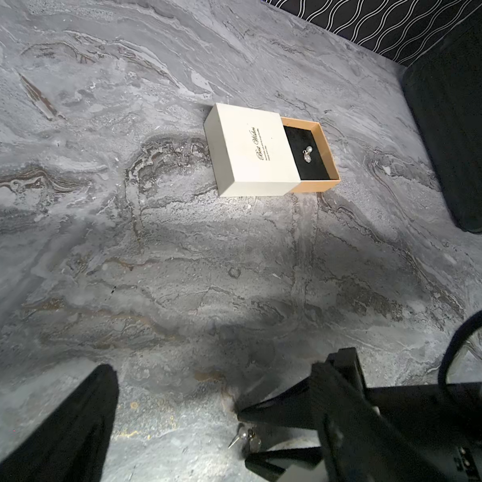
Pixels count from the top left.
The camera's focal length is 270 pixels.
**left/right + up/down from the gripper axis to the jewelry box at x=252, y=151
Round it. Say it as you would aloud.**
Right: four centimetres, up: two centimetres.

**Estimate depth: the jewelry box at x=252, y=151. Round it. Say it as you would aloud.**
Thirty centimetres.

